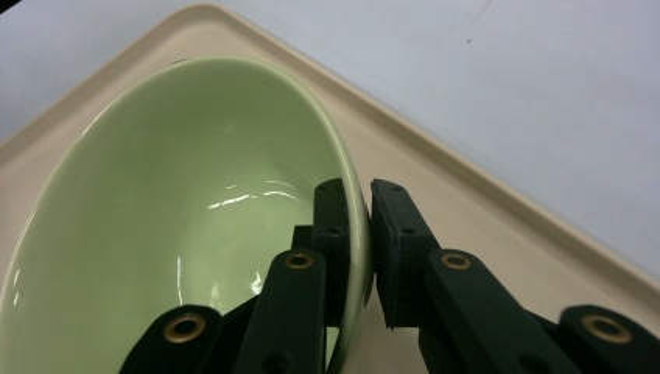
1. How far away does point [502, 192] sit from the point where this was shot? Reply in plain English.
The z-distance from the camera to point [502, 192] is 5.4 inches.
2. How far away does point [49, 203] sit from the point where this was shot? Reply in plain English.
The z-distance from the camera to point [49, 203] is 4.3 inches.
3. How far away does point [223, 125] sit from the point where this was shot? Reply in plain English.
The z-distance from the camera to point [223, 125] is 4.4 inches.
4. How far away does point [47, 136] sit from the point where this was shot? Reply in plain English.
The z-distance from the camera to point [47, 136] is 8.7 inches.
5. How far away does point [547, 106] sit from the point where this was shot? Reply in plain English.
The z-distance from the camera to point [547, 106] is 6.2 inches.
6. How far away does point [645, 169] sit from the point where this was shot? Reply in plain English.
The z-distance from the camera to point [645, 169] is 5.4 inches.
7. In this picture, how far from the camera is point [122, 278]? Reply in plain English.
From the viewpoint of this photo, point [122, 278] is 5.0 inches away.
